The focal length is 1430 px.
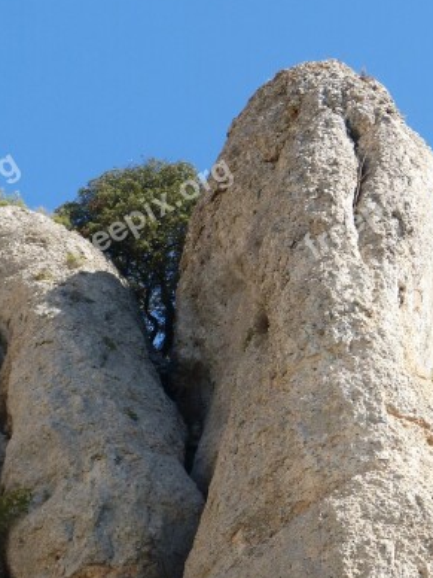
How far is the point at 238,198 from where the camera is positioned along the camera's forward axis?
74.7 ft

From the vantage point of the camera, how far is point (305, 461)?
17122mm

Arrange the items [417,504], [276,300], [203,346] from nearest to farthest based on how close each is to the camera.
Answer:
[417,504], [276,300], [203,346]

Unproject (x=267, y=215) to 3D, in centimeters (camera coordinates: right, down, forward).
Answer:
(76, -111, 2158)

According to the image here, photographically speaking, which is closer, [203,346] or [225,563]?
[225,563]

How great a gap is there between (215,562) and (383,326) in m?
3.75

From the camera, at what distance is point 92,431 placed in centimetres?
2025

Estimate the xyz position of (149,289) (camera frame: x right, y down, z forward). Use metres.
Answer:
(-1.33, 0.01, 28.45)

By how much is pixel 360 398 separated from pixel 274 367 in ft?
5.86

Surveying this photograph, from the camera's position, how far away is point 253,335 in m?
20.6

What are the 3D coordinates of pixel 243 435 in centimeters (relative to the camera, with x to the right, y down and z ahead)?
(35, 189, 1853)

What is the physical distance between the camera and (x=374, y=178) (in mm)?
21227

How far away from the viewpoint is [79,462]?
65.0 ft

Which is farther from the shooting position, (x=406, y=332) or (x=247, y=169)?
(x=247, y=169)

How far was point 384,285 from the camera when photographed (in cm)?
1921

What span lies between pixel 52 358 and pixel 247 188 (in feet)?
13.5

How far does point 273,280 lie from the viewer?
65.7 ft

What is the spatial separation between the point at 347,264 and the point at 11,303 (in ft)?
21.5

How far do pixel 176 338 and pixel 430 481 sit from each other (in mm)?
7816

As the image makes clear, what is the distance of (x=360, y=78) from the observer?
23.2m

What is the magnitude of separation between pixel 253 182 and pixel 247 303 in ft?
6.29

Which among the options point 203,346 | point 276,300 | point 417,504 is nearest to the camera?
point 417,504
